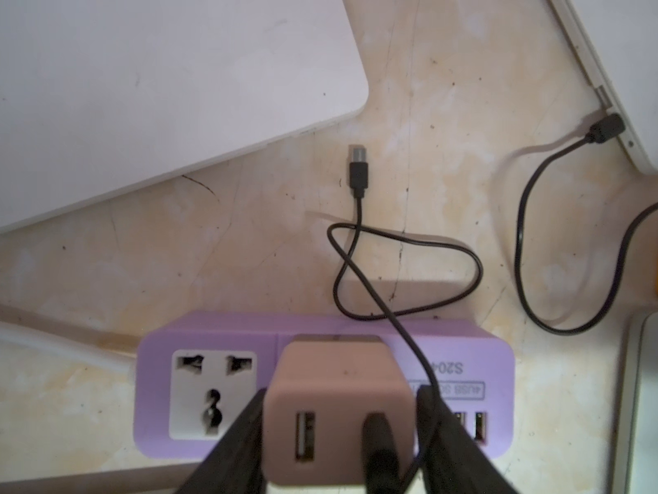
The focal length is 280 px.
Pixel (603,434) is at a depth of 14.5 centimeters.
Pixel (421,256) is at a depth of 14.5 centimeters.
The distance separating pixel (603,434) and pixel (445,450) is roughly 15.1 centimeters.
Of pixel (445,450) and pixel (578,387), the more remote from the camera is pixel (578,387).
